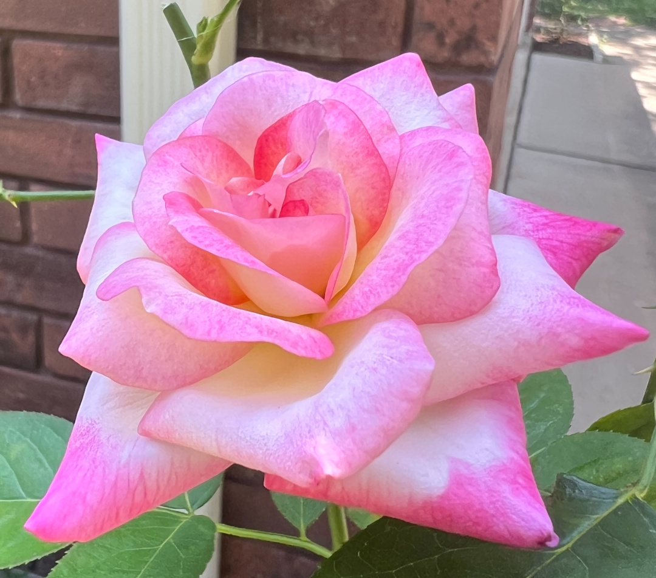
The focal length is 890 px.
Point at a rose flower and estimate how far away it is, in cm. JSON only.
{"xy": [319, 306], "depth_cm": 18.4}
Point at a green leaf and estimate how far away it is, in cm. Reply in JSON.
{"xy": [591, 459], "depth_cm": 24.0}
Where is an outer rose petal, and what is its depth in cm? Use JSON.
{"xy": [304, 403], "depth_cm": 17.0}
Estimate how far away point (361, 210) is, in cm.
19.2
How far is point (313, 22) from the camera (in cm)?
33.0
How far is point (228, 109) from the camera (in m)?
0.197
